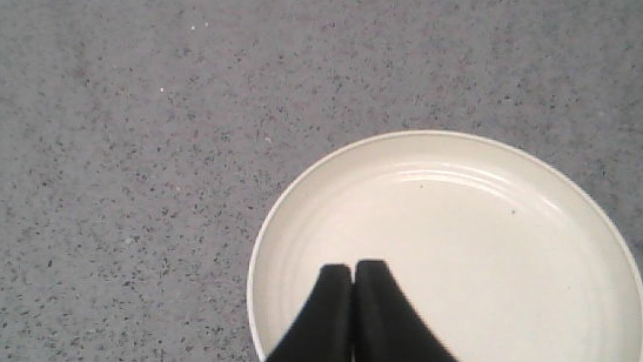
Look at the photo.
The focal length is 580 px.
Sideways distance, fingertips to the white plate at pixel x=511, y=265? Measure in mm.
right: 92 mm
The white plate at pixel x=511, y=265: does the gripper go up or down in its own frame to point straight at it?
down
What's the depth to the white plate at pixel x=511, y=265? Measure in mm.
324 mm
